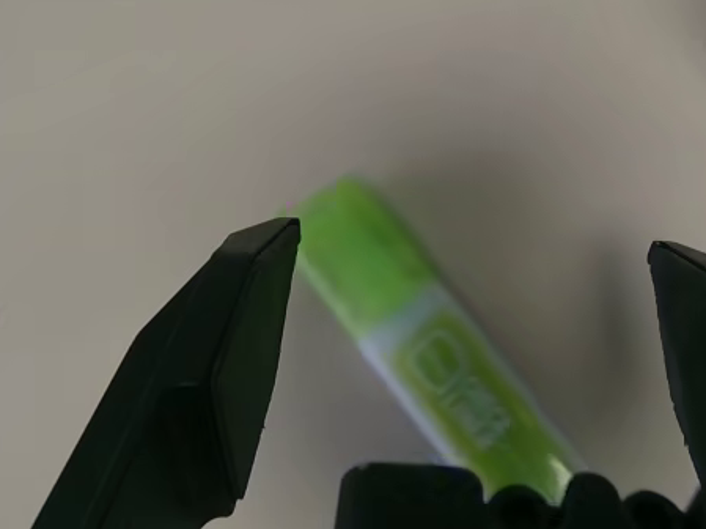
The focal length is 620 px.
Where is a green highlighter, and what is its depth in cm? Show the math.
Pixel: (362, 258)
Opposite edges: (387, 382), (469, 320)
Apparent size = sqrt((469 - 387)^2 + (382 - 320)^2) = 103 px
Actual size ≈ 2.3 cm
Distance from the camera = focal length * actual size / apparent size = 620 * 2.3 / 103 = 13.8 cm
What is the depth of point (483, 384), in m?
0.135
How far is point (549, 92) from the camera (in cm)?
16.3
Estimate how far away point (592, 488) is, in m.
0.062
